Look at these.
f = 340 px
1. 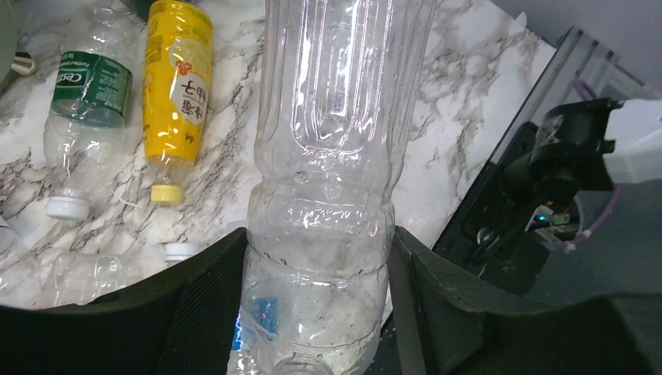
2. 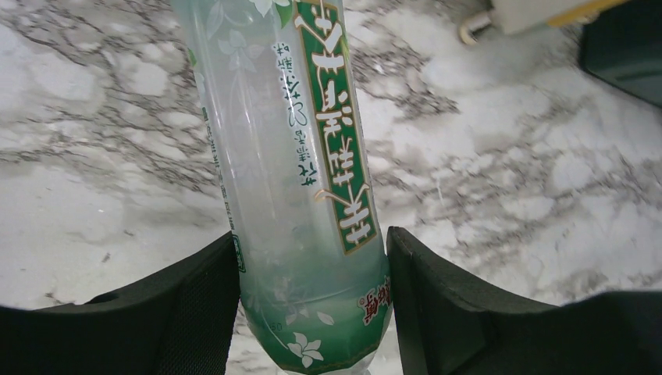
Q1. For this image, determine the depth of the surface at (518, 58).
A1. About 13.4 inches.

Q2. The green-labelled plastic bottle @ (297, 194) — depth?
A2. About 4.2 inches.

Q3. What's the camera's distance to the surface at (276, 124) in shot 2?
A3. About 4.1 inches.

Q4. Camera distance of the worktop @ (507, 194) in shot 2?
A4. Estimated at 13.6 inches.

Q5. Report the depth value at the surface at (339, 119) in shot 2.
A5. I'd say 4.4 inches.

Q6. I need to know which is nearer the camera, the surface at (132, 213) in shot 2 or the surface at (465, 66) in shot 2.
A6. The surface at (132, 213) in shot 2 is closer.

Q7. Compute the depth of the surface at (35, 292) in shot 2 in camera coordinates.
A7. The surface at (35, 292) in shot 2 sits about 7.9 inches away.

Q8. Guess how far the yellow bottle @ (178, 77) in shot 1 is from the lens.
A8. Approximately 13.6 inches.

